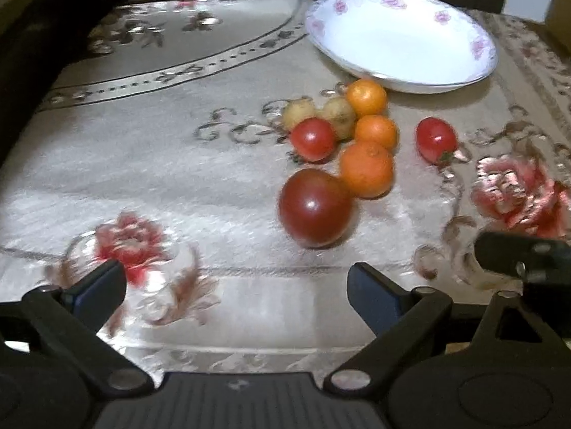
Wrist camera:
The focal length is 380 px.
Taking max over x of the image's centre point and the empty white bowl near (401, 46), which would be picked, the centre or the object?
the object
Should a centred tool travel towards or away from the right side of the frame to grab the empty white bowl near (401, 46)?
towards
